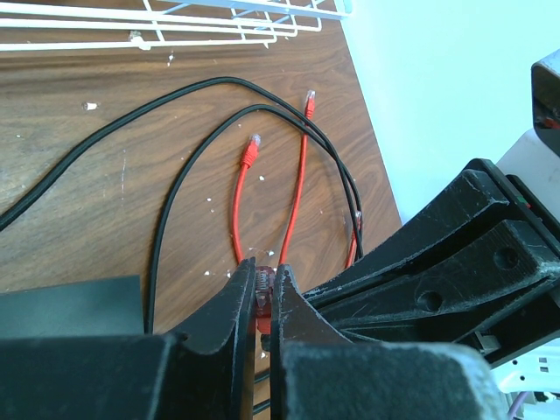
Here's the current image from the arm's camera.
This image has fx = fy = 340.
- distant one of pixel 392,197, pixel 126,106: pixel 392,197
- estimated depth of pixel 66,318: 19.1 cm
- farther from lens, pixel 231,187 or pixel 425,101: pixel 425,101
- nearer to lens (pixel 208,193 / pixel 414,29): pixel 208,193
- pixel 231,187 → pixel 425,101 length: 48.9 cm
